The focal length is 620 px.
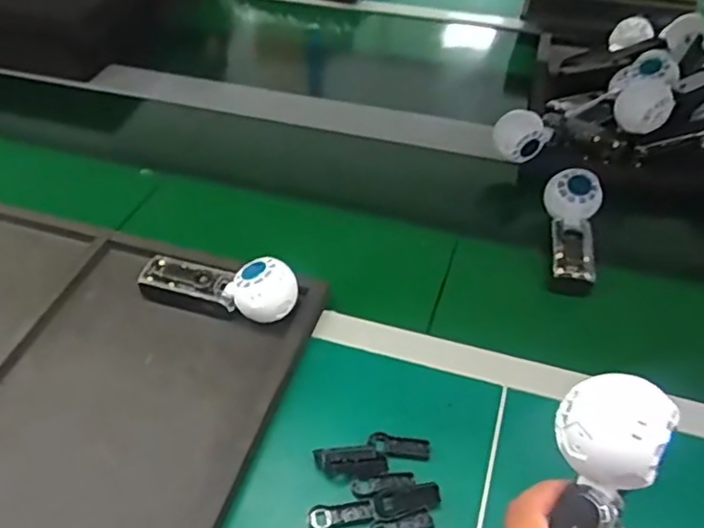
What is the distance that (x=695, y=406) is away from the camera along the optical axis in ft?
1.97

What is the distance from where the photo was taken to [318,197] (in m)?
1.12

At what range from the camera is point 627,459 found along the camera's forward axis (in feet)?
1.09

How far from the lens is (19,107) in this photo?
121.4 centimetres

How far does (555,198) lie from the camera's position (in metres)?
0.77

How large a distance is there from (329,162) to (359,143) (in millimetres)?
71

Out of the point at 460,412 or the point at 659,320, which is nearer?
the point at 460,412

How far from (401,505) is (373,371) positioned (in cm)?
14.1

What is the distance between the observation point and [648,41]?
1073mm

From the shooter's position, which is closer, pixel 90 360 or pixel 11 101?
pixel 90 360

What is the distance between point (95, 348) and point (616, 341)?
597 millimetres

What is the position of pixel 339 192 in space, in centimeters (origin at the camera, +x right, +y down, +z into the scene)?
(-2.4, -12.0, 109.6)

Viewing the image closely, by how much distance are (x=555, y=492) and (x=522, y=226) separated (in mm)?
596

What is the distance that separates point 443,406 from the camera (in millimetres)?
585

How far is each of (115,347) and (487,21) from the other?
1070mm

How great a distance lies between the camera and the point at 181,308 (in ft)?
2.08

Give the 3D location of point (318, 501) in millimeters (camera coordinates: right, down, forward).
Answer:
(-29, 201, 503)

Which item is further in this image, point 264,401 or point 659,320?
point 659,320

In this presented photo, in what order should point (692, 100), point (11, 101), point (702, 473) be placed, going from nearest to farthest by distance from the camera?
point (702, 473) → point (692, 100) → point (11, 101)

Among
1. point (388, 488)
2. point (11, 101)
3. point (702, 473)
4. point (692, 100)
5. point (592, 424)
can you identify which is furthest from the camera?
point (11, 101)

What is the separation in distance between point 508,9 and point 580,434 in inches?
63.04

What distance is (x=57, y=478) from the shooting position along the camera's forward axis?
1.694ft

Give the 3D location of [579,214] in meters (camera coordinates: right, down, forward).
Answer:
(0.265, -0.054, 0.763)
